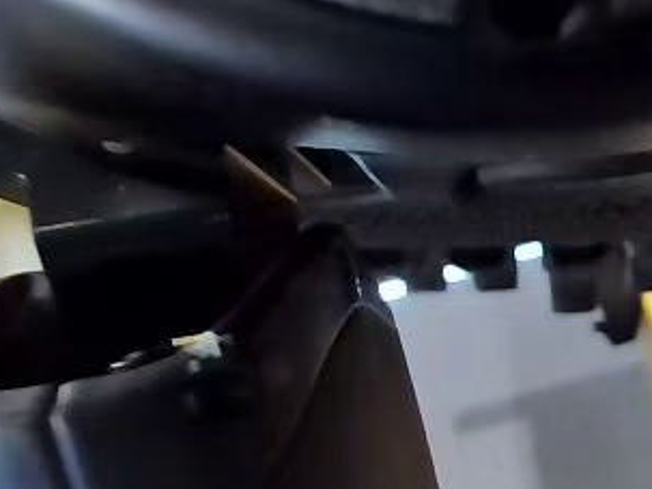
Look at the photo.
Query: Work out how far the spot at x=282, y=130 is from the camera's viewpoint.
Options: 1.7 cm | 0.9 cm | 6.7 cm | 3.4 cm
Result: 6.7 cm
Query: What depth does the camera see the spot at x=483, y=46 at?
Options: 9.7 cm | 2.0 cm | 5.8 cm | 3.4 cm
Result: 5.8 cm
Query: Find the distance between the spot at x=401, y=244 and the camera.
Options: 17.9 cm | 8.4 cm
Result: 8.4 cm
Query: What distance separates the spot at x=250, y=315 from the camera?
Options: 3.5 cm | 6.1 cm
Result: 6.1 cm
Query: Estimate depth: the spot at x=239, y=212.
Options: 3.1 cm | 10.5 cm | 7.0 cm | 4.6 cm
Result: 7.0 cm
